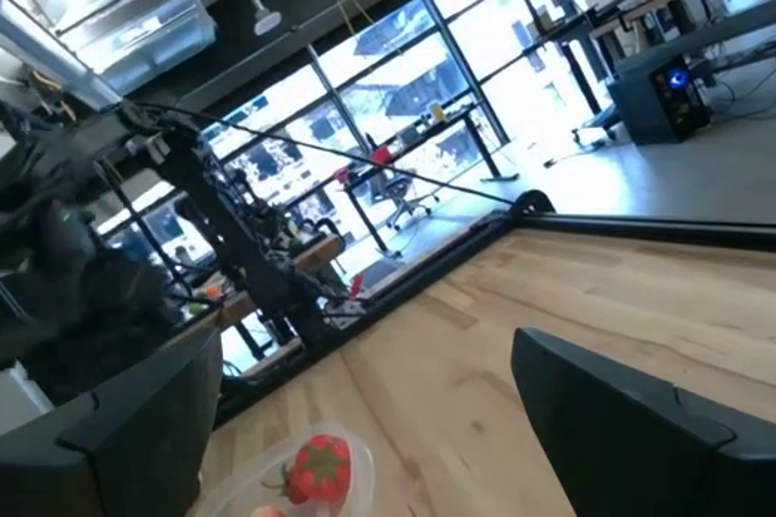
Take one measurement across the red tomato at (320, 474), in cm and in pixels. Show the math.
True size: about 5.2 cm
Endpoints: (320, 434), (320, 499)
Apparent size = 499 - 434 = 65 px
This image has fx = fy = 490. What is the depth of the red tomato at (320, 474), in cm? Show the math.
Distance from the camera = focal length * true size / apparent size = 490 * 5.2 / 65 = 39.2 cm
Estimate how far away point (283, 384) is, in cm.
74.8
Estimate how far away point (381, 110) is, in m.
4.14
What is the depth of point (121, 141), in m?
0.59
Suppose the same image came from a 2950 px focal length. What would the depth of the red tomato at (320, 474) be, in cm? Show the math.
Distance from the camera = focal length * true size / apparent size = 2950 * 5.2 / 65 = 236.0 cm
